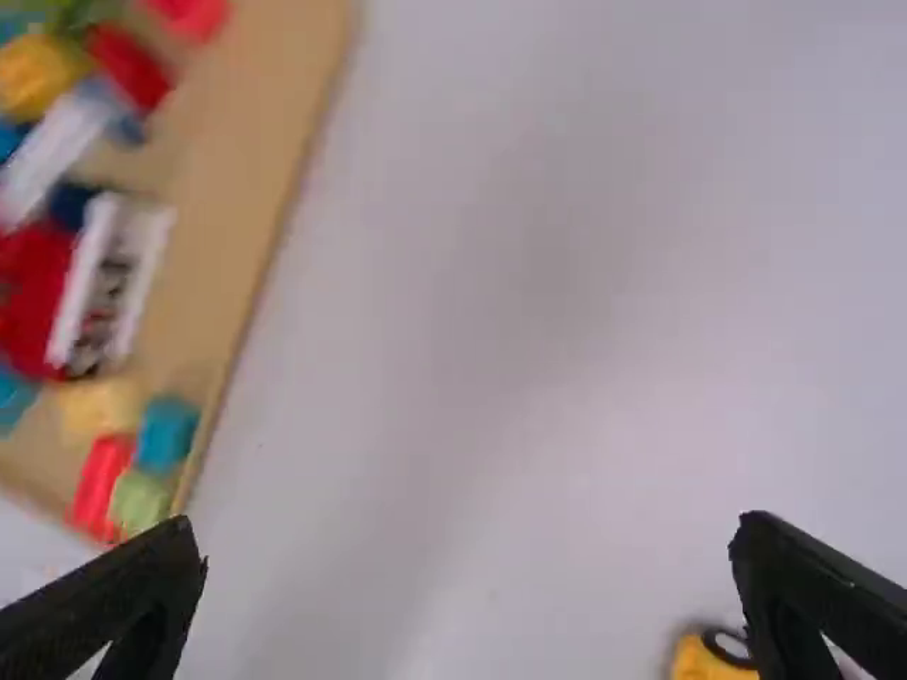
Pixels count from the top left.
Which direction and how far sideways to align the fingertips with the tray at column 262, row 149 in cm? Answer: 11.8 cm to the left
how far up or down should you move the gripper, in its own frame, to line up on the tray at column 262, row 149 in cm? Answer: 3.4 cm up
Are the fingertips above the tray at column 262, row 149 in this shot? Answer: no
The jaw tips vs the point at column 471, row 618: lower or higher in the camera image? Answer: higher
